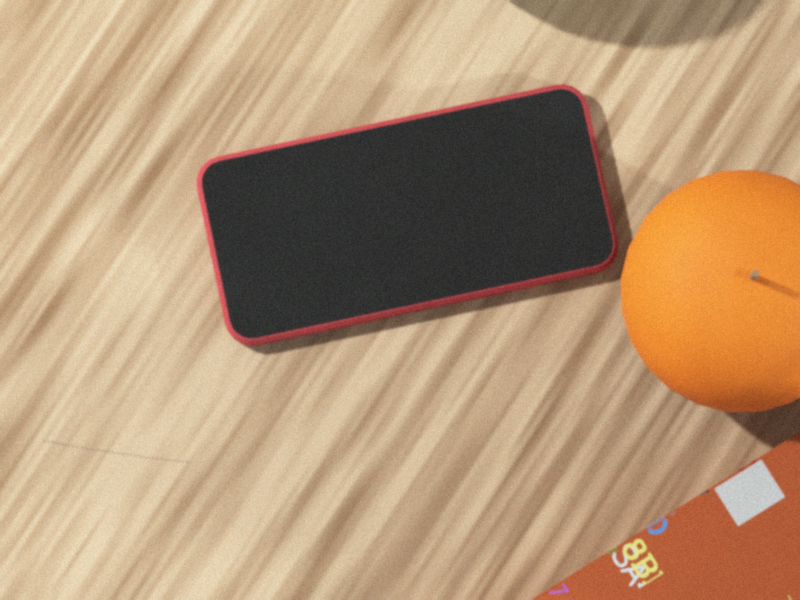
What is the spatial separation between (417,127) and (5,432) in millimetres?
182

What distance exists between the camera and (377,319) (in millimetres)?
1096

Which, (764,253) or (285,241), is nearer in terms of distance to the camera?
(764,253)

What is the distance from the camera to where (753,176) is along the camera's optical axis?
1.047 m

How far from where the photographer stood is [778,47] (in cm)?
111.0

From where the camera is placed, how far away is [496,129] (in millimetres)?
1099

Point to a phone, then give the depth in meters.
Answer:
(407, 215), 1.096 meters

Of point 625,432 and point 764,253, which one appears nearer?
point 764,253

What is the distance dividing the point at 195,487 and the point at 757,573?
0.200 m

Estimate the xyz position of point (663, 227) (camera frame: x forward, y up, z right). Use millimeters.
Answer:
(1040, 24, 89)

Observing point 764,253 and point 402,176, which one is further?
point 402,176

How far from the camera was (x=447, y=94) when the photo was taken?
110.9cm

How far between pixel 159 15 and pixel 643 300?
211 mm

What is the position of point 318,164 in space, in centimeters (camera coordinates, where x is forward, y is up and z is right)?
(109.9, 4.8, -2.9)

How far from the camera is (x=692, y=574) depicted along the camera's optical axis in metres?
1.062

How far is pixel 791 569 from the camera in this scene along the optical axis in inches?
41.78

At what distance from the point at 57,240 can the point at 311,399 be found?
0.108 metres

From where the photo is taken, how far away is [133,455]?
109.6 cm
